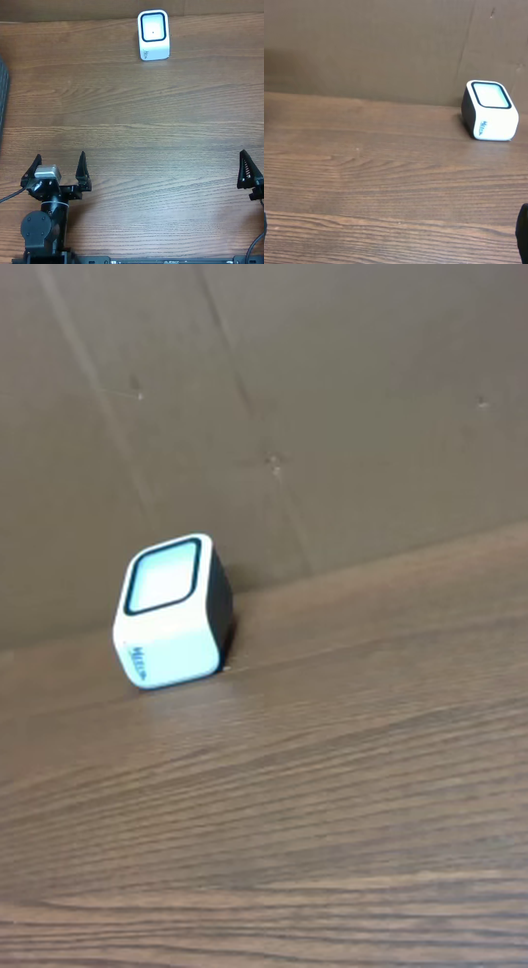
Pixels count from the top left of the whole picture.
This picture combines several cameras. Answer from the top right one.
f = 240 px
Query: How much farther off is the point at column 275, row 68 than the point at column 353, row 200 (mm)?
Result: about 271 mm
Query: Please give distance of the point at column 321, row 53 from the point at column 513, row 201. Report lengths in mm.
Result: about 510 mm
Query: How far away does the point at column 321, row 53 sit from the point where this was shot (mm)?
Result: about 574 mm
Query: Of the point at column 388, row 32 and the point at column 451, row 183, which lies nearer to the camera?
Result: the point at column 451, row 183
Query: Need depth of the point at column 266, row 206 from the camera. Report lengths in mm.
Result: about 295 mm
